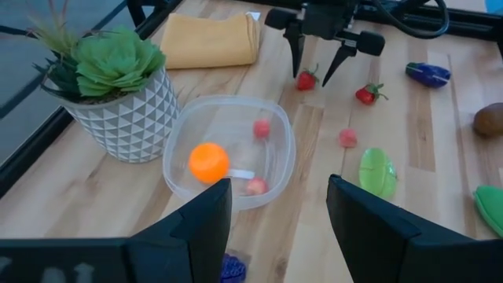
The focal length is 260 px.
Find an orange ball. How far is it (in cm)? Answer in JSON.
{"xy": [208, 162], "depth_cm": 32.9}
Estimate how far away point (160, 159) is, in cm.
38.9
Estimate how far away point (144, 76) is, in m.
0.297
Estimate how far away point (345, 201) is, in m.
0.086
